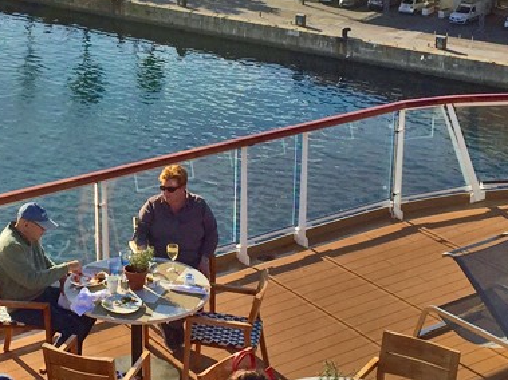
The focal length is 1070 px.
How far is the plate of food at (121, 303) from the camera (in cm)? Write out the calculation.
Endpoints: (99, 304), (144, 304)
True size: about 24.5 cm
Size in the image = 144 - 99 = 45 px
Distance from the camera = focal length * true size / size in the image = 1070 * 24.5 / 45 = 582.6 cm
